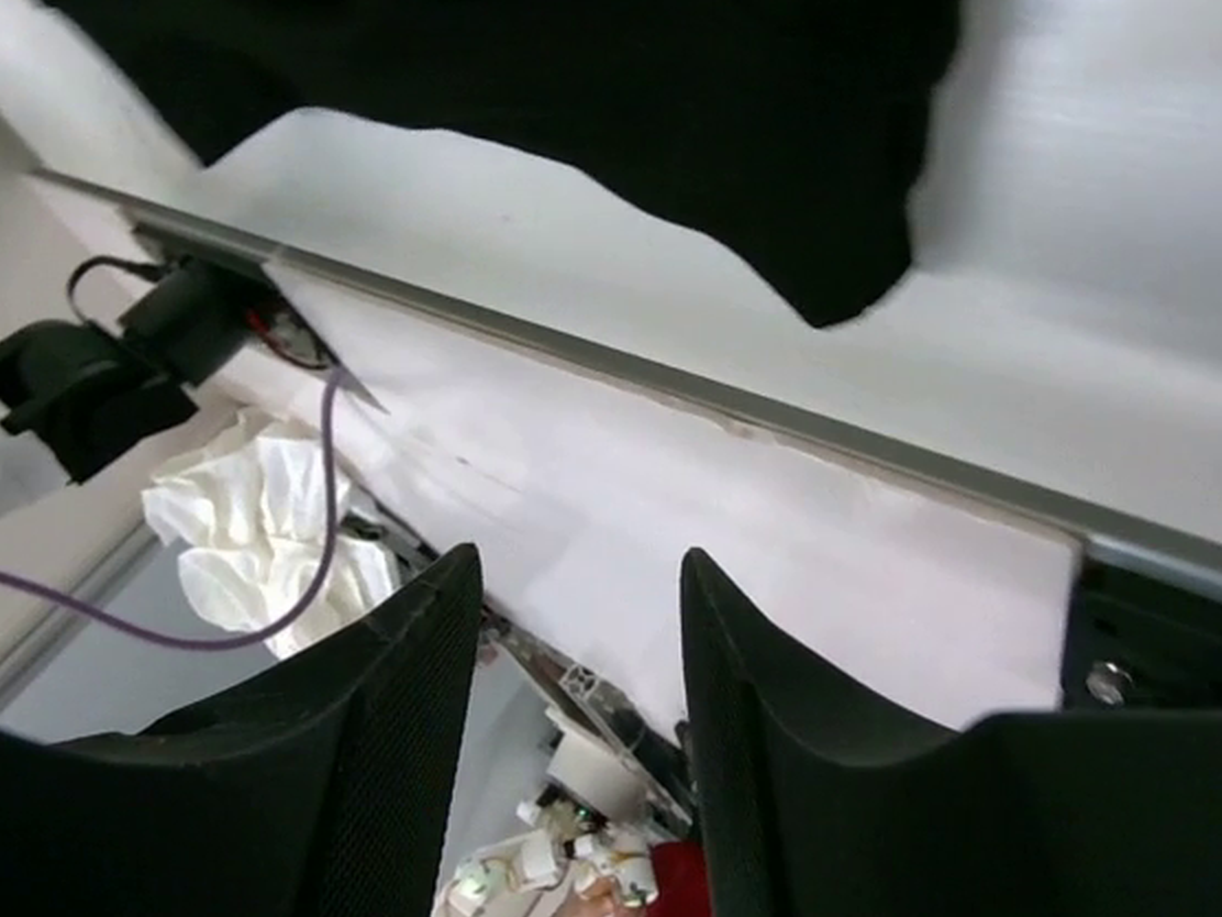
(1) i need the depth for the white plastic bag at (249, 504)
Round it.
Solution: 32 inches
